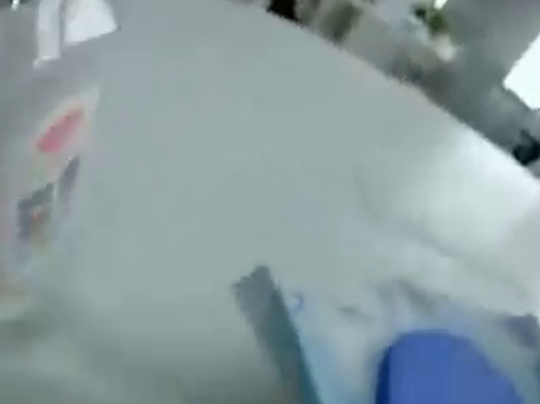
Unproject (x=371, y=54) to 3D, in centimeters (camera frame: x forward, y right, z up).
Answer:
(268.5, 69.8, 109.5)

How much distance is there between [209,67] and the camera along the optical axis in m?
0.400

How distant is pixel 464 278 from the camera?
31.0cm

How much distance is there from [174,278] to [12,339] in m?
0.084

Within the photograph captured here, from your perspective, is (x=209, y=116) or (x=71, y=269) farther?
(x=209, y=116)

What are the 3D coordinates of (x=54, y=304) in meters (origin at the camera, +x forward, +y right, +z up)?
(0.147, -0.093, -0.039)

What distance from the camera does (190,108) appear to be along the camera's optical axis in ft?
1.040

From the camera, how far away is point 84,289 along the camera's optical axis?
0.521ft

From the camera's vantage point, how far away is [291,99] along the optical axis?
429mm

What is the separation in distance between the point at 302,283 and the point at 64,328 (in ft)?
0.429

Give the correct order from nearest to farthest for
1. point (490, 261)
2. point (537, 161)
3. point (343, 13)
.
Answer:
1. point (490, 261)
2. point (537, 161)
3. point (343, 13)

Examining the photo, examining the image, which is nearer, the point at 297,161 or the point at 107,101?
the point at 107,101

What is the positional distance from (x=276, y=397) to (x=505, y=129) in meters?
2.423

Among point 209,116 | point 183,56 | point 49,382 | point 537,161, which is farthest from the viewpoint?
point 537,161

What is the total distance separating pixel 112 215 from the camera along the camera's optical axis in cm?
19.8

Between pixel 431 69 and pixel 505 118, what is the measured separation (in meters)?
0.800

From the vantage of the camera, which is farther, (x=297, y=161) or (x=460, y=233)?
(x=460, y=233)

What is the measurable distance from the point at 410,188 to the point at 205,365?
30.7 centimetres

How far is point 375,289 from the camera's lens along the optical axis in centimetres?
24.3

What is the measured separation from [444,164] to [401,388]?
0.431 m

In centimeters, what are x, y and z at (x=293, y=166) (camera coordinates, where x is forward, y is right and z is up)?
(31.7, 1.8, 2.9)

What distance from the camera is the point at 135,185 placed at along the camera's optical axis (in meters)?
0.222

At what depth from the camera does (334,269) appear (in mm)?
242
